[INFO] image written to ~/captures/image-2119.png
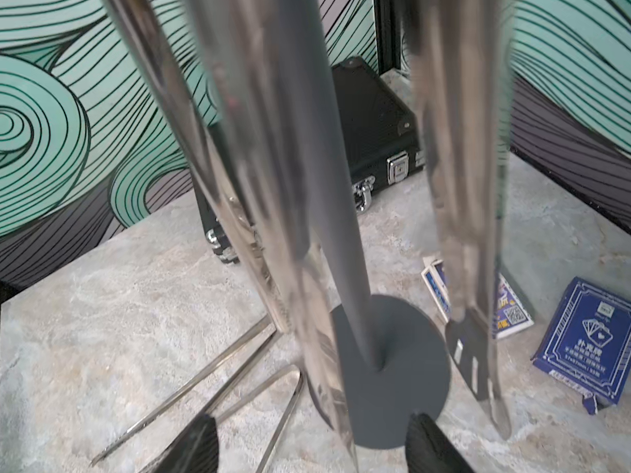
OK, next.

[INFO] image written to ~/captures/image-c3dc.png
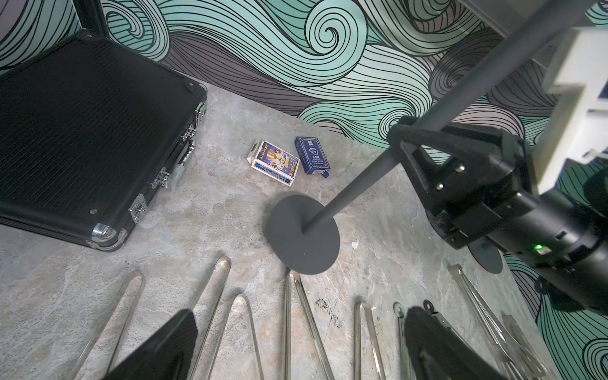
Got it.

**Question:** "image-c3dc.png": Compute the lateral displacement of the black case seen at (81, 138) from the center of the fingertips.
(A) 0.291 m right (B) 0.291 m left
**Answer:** B

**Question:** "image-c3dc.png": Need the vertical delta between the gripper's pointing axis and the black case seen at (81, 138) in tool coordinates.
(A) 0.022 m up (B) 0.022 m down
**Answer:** A

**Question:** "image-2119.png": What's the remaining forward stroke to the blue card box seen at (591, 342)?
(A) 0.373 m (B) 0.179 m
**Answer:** B

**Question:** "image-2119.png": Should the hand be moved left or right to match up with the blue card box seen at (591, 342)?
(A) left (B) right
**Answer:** B

